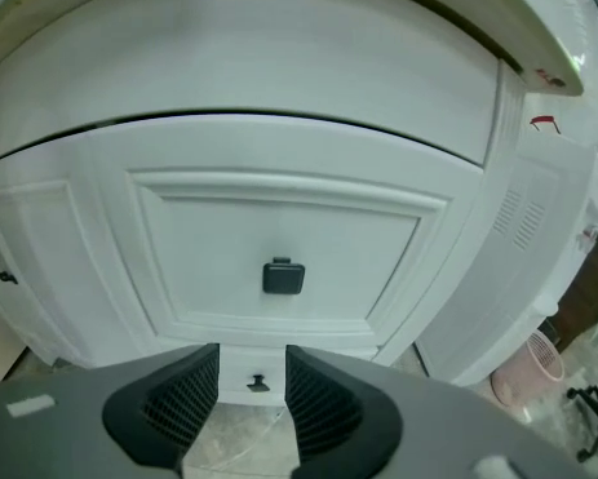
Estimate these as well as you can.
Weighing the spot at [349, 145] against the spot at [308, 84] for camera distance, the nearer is the spot at [308, 84].
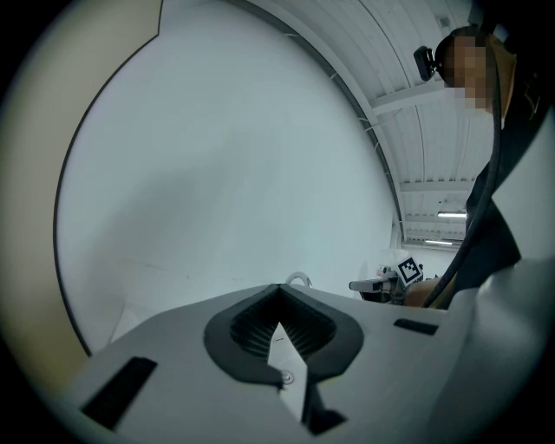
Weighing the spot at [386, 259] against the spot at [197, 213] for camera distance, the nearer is the spot at [197, 213].
